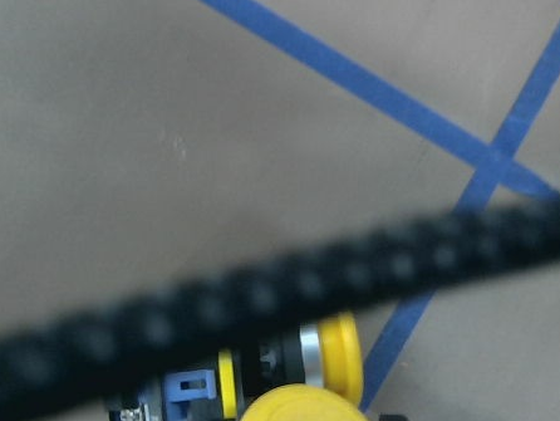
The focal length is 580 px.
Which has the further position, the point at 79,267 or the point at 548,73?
the point at 548,73

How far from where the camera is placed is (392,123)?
0.693 ft

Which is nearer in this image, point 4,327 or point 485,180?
point 4,327

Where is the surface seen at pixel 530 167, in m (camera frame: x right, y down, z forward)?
(0.092, -0.016, 0.218)

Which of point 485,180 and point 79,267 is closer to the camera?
point 79,267

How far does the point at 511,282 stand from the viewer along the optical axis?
217mm

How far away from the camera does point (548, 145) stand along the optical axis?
0.720 feet

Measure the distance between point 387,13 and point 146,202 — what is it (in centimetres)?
10.8

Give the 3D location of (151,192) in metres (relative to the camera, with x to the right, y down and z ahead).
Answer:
(-0.044, -0.006, 0.199)

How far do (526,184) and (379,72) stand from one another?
6.8 cm

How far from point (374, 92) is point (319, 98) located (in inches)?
0.79

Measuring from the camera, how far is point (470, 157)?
0.706 ft

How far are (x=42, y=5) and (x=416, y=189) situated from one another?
0.143 metres

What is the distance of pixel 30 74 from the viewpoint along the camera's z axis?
19.4 cm

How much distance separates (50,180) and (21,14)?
2.18 inches

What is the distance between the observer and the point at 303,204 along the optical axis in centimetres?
20.7

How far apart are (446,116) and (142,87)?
0.108 metres

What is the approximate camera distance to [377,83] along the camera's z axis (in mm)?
211

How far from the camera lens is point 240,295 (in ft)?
0.655

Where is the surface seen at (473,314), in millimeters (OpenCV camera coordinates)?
(71, 38, 215)

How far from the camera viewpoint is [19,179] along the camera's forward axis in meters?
0.193
